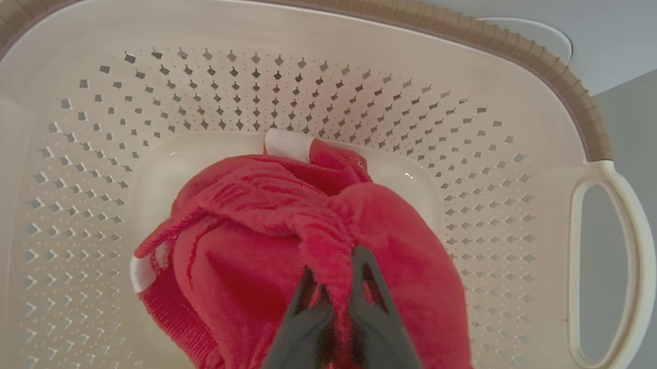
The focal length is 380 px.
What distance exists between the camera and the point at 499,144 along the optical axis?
0.642 ft

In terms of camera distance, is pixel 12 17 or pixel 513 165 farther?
pixel 513 165

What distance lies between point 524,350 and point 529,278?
0.035m

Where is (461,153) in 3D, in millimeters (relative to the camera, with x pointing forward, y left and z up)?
(219, -79, 18)

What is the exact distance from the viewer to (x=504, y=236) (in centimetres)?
19.6

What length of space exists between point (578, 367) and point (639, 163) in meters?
0.338

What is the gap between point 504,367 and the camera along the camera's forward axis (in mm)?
179

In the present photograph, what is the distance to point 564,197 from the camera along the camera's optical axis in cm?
16.6

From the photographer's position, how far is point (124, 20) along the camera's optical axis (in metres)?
0.168

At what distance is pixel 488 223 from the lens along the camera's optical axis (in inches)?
8.10

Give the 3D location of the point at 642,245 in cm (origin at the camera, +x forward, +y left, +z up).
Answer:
(13.0, -11.7, -2.3)

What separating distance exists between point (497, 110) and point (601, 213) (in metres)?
0.263

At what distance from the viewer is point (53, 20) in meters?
0.156

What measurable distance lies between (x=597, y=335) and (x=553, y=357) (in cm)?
25.5

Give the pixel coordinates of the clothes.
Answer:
[234,236]

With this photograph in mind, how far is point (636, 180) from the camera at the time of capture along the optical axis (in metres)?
0.376
